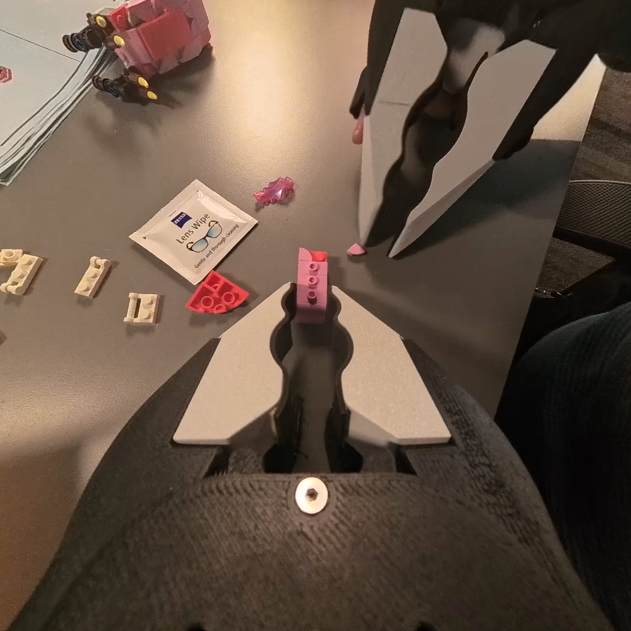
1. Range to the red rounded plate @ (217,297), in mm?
Maybe 147 millimeters.
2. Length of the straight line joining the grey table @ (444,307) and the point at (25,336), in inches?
It's about 8.9 inches.
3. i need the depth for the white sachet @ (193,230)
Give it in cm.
15.7 centimeters or so.
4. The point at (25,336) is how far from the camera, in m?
Looks like 0.136 meters.
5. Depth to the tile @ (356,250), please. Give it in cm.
I'd estimate 16.1 centimeters.
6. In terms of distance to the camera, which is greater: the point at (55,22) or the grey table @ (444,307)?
That's the point at (55,22).
